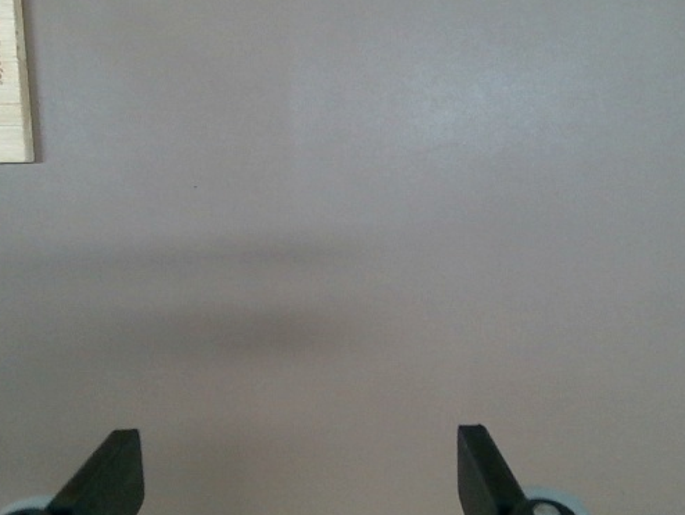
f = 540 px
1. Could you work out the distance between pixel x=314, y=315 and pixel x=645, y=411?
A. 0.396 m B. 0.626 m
A
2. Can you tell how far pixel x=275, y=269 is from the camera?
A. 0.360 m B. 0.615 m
B
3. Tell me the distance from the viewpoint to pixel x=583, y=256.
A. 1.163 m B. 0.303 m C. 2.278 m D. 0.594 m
D
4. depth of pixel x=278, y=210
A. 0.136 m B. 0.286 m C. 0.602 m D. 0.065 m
C
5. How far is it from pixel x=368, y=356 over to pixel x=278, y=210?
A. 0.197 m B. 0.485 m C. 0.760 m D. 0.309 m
A
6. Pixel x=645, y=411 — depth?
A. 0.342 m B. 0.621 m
B
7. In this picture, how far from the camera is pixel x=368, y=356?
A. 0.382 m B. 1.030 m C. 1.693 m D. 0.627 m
D
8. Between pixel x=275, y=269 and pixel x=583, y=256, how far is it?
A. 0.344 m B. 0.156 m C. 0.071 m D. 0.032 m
A
